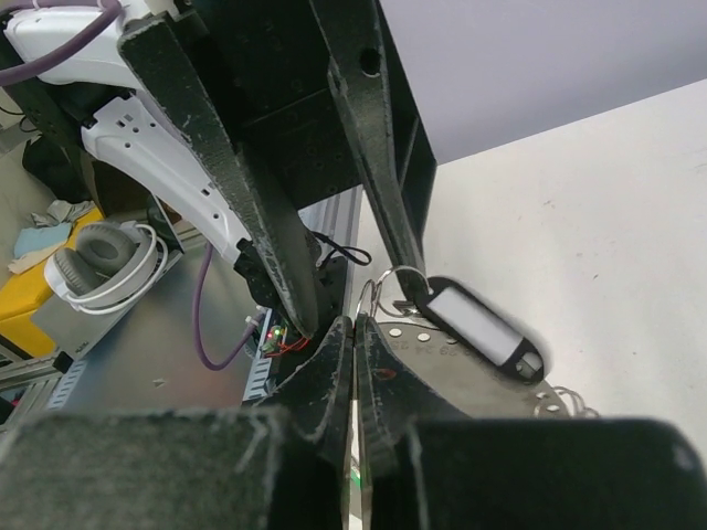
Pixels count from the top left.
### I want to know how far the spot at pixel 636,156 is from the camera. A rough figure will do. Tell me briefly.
I'd estimate 56 cm.

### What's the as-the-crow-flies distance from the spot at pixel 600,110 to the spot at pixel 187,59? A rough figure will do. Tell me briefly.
The distance is about 70 cm.

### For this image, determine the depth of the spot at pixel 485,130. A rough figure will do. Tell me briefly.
Approximately 73 cm.

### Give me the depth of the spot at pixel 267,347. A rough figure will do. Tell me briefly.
Somewhere near 60 cm.

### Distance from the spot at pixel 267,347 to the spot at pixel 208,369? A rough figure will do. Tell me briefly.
Looks like 9 cm.

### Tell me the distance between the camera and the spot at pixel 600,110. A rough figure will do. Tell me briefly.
Depth: 69 cm.

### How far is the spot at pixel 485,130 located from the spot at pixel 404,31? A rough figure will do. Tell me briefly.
They're about 19 cm apart.

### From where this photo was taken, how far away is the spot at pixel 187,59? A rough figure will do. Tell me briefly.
The spot at pixel 187,59 sits about 16 cm away.

